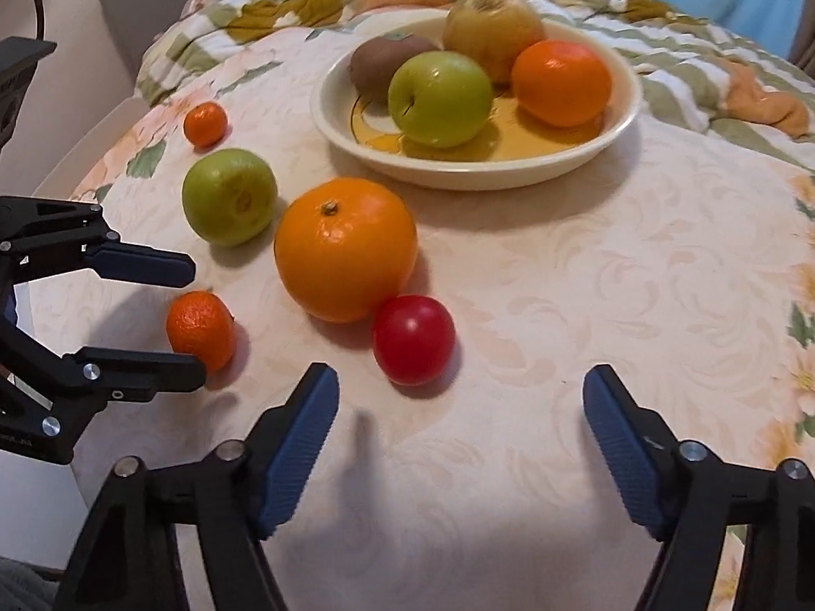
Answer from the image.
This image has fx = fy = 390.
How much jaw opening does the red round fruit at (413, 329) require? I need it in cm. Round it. Looks like 3 centimetres.
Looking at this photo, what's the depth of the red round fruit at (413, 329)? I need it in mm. It's roughly 133 millimetres from the lens.
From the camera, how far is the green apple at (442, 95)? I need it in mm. I'd say 175 millimetres.
